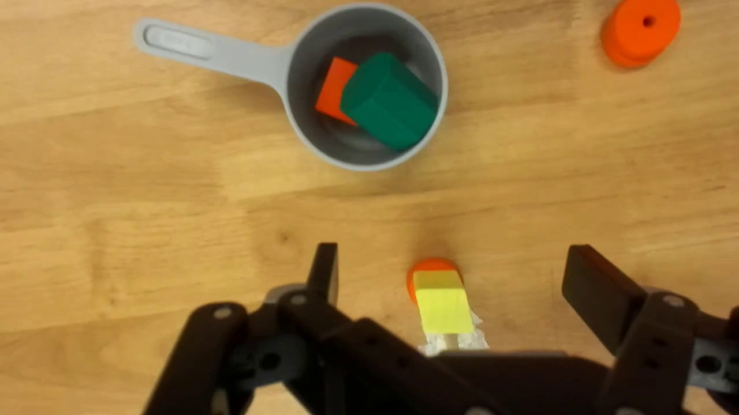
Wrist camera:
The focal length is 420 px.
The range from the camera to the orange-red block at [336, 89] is 24.2 centimeters.
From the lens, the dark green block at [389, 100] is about 20.8 centimeters away.
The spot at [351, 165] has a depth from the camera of 22.9 centimeters.
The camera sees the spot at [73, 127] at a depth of 29.5 centimeters.
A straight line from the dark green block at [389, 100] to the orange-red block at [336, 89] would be 4.7 centimeters long.
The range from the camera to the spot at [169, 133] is 29.2 centimeters.
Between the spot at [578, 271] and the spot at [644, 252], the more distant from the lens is the spot at [644, 252].
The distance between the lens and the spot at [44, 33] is 28.4 centimeters.
